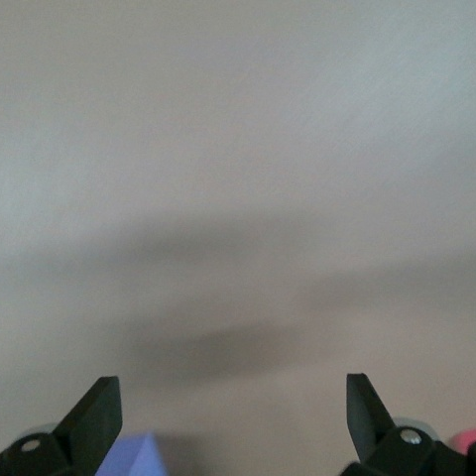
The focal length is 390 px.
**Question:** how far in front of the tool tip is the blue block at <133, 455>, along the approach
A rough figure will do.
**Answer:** ~11cm.

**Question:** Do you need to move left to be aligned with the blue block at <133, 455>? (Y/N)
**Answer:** Y.

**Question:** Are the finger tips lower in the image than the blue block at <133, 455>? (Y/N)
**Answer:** N.

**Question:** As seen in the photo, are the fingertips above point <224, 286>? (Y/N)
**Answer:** N.

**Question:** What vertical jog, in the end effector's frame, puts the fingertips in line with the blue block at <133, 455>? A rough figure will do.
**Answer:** Down by 11cm.

